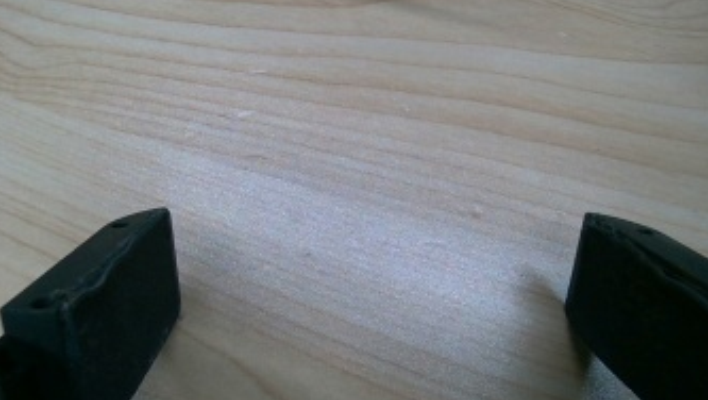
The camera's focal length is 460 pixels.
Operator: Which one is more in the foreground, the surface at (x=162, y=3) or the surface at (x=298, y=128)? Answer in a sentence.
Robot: Between the surface at (x=162, y=3) and the surface at (x=298, y=128), the one closer to the camera is the surface at (x=298, y=128).
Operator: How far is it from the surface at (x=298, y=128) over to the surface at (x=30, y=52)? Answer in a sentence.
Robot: The surface at (x=30, y=52) lies at a distance from the surface at (x=298, y=128) of about 8.4 centimeters.
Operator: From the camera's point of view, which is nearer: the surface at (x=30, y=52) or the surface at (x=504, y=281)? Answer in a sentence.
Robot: The surface at (x=30, y=52) and the surface at (x=504, y=281) differ in depth, and the closer of them is the surface at (x=504, y=281).
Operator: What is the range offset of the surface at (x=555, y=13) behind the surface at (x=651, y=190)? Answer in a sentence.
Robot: The extra depth of the surface at (x=555, y=13) over the surface at (x=651, y=190) is 2.9 centimeters.
